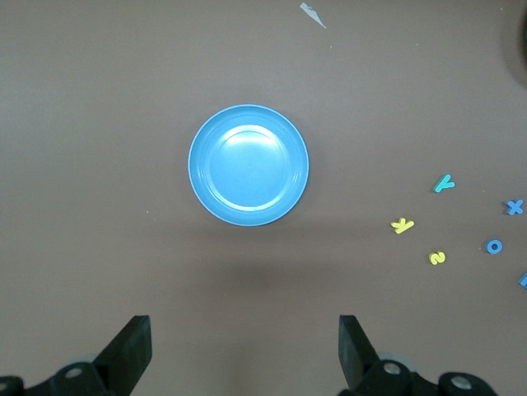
* **forward reach from fingertips to the blue plate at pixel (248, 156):** 38.2 cm
* **the blue plate offset above or below gripper aim (wrist camera):** up 10.5 cm
